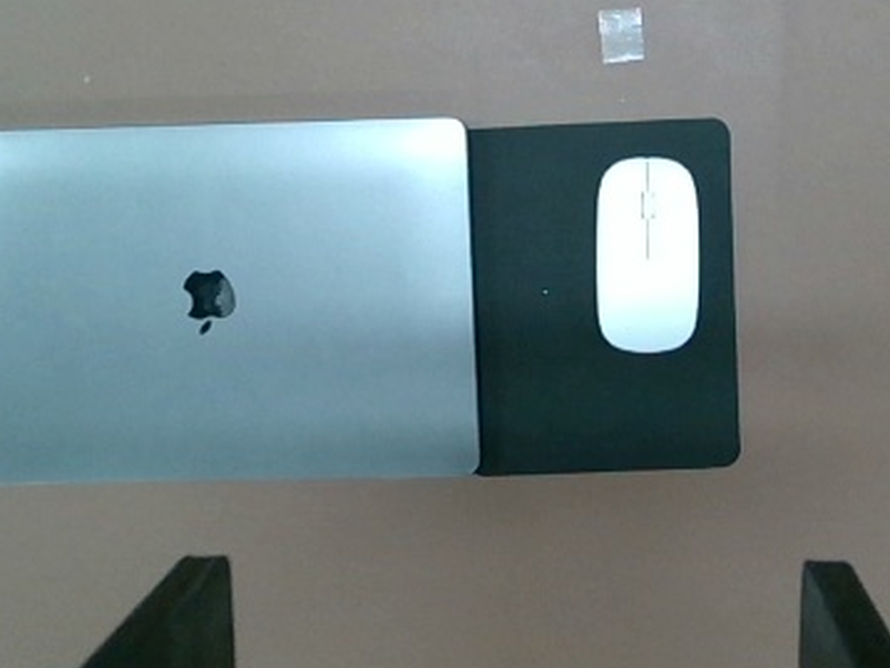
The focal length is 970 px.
The side offset from the fingertips to the laptop works out to 0.21 m to the left.
The side offset from the fingertips to the white mouse works out to 0.05 m to the right.
The gripper, to aim squarely at the white mouse, must move in the image up.
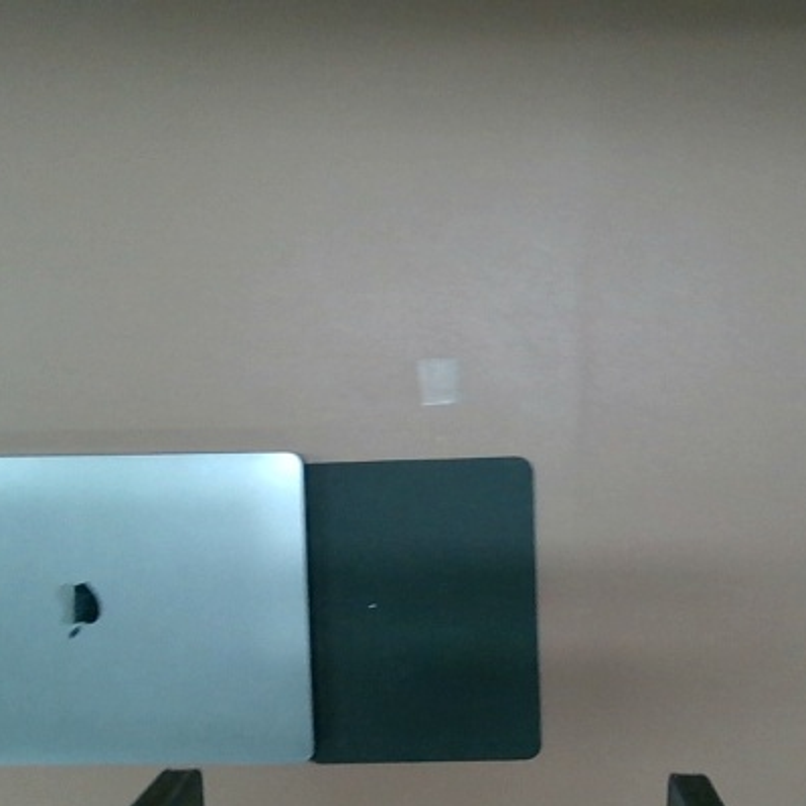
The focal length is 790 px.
The side offset from the fingertips to the laptop at (71, 608) works out to 0.27 m to the left.
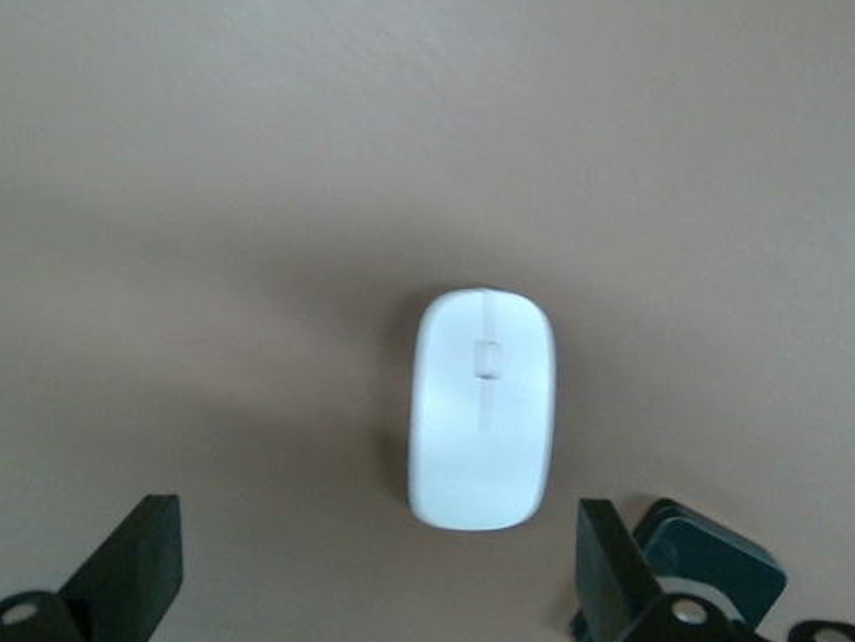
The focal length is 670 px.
The side offset from the fingertips to the white mouse works out to 0.04 m to the right.
